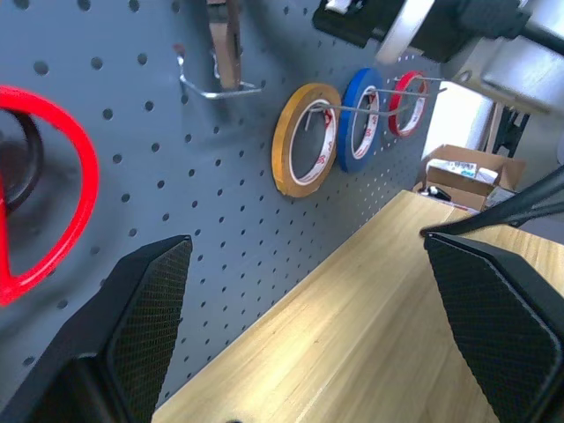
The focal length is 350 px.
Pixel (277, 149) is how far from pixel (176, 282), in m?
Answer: 0.211
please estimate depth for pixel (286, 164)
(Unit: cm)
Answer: 29.9
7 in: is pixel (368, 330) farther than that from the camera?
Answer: yep
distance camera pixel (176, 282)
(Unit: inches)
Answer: 3.6
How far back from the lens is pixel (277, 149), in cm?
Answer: 28.8
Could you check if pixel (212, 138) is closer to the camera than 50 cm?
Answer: yep
